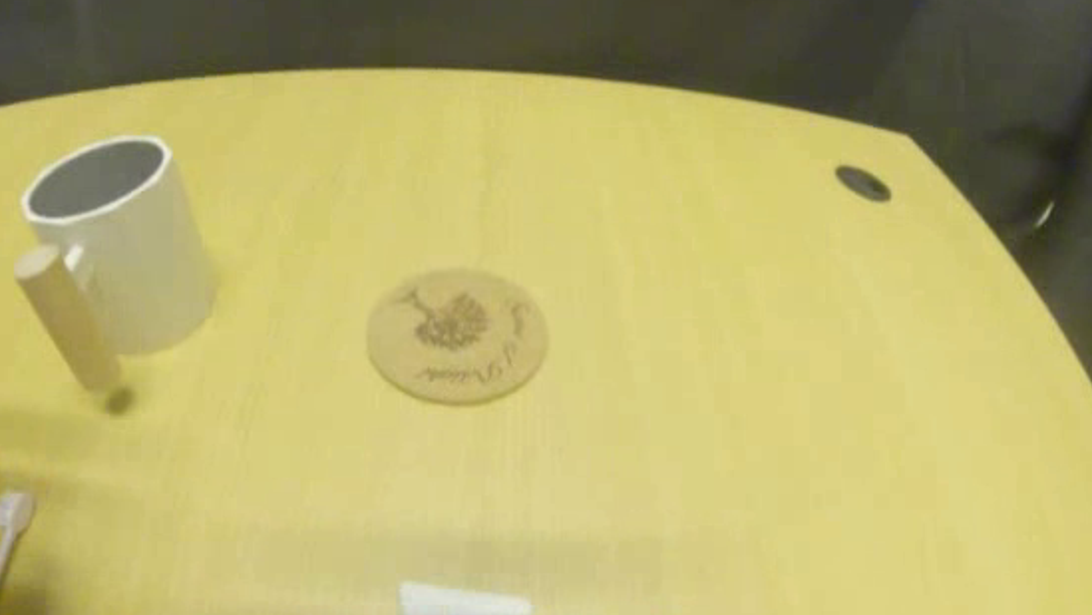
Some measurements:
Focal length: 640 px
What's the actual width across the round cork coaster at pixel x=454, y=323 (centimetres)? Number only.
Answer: 8.8
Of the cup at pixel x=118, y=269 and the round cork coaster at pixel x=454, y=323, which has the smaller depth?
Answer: cup
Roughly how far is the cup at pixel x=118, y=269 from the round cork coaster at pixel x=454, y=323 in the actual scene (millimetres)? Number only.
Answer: 166
